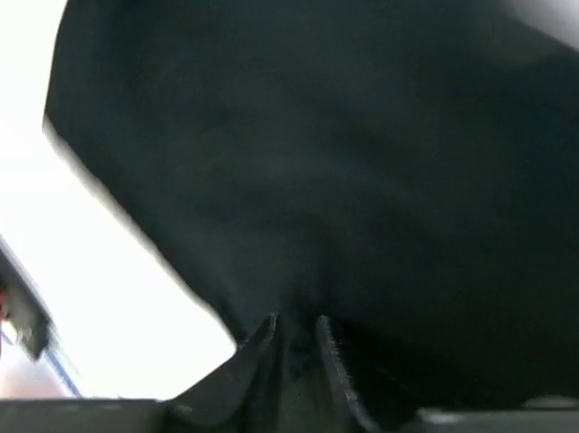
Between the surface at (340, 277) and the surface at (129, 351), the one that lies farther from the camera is the surface at (129, 351).
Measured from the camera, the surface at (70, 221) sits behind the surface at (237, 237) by 111 millimetres.
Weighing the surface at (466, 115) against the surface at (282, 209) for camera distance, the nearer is the surface at (466, 115).
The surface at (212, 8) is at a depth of 146 millimetres.
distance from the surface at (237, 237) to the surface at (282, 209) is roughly 26 millimetres
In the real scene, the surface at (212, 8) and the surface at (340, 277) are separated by 95 millimetres, point to point.
